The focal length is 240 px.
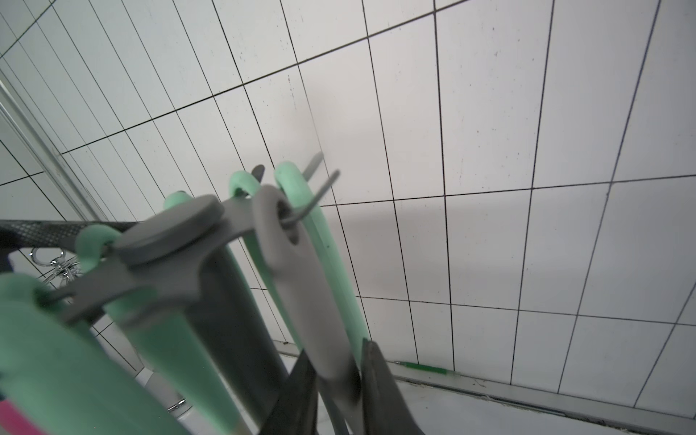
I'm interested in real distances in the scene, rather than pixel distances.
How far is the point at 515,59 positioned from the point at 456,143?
7.4 centimetres

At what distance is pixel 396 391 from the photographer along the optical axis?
6.8 centimetres

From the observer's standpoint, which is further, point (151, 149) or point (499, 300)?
point (151, 149)

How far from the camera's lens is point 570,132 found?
210mm

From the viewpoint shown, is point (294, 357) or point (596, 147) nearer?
point (596, 147)

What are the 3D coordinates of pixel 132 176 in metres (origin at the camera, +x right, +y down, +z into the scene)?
(-0.398, -0.074, 0.470)

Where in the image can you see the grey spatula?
[297,272]

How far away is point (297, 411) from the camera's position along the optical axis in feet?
0.206

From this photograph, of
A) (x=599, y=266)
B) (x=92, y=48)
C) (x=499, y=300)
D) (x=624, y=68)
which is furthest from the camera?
(x=92, y=48)

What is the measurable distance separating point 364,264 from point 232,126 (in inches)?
10.29

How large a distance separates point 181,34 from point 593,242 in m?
0.503

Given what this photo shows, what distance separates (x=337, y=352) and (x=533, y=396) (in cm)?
44.3

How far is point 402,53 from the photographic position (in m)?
0.226

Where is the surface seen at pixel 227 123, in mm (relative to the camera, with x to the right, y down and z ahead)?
(-152, -120, 332)

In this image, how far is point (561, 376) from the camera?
33.7 centimetres

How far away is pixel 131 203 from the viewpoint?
517mm

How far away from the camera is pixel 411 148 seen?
26.4 centimetres

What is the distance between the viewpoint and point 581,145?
211mm
